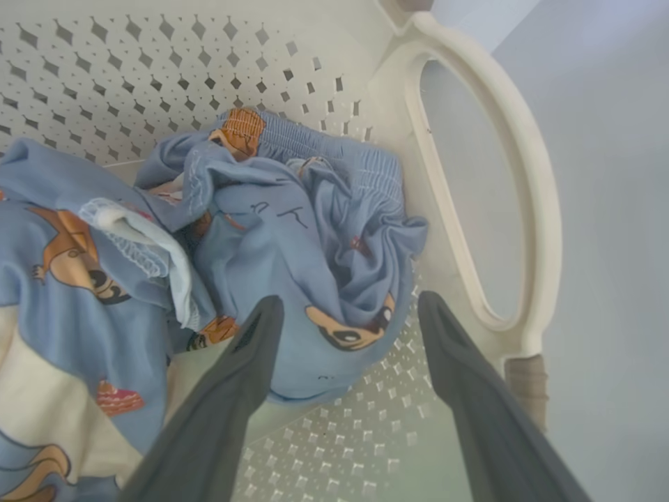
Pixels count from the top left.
What is the true 3D distance from the spot at pixel (65, 479) to the spot at pixel (649, 154) in mm? Answer: distance from the spot at pixel (65, 479) to the spot at pixel (649, 154) is roughly 519 mm
What is the true 3D distance from the spot at pixel (506, 237) to the spot at pixel (152, 141) in mm? Answer: distance from the spot at pixel (506, 237) to the spot at pixel (152, 141) is roughly 255 mm
What is the true 3D distance from the spot at pixel (640, 298) to the spot at pixel (67, 292) in mm? Answer: distance from the spot at pixel (640, 298) to the spot at pixel (67, 292) is roughly 411 mm
distance from camera to the spot at pixel (65, 479) in mm? Answer: The distance from the camera to the spot at pixel (65, 479) comes out to 159 mm.
Give me the range from the camera to the spot at pixel (649, 154). [mm] Answer: From where the picture was taken, the spot at pixel (649, 154) is about 325 mm away.
